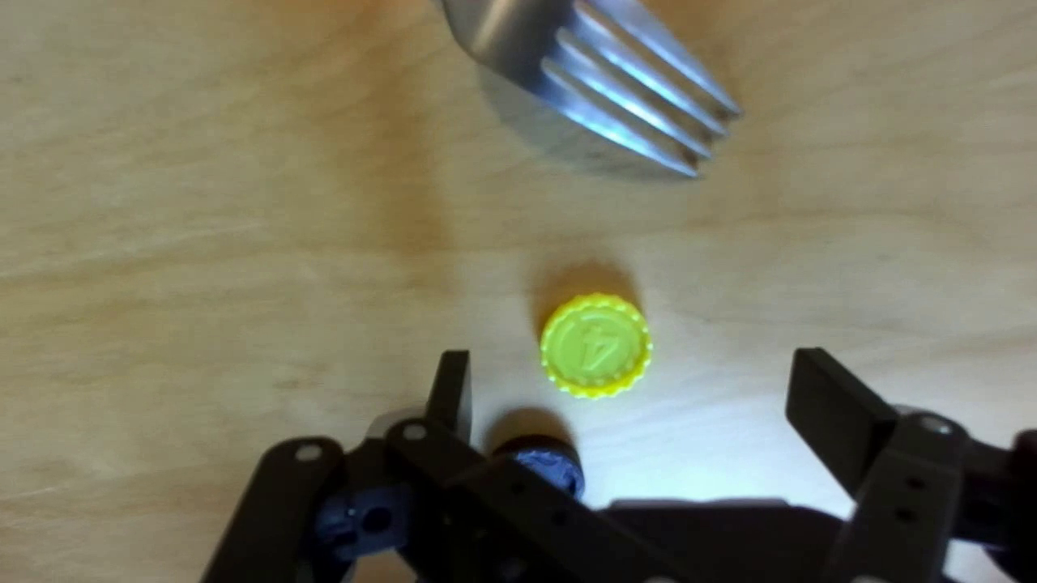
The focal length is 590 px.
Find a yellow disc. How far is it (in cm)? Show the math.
Pixel: (595, 346)
Endpoints: (539, 352), (651, 338)
Size in the image = √((651 − 539)² + (352 − 338)²) = 113 px
True size ≈ 3.2 cm
Distance = focal length × true size / size in the image = 590 × 3.2 / 113 = 16.7 cm
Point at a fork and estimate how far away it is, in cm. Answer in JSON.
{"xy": [599, 73], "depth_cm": 13.0}
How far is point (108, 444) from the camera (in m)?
0.18
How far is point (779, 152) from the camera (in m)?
0.15
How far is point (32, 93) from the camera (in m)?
0.14
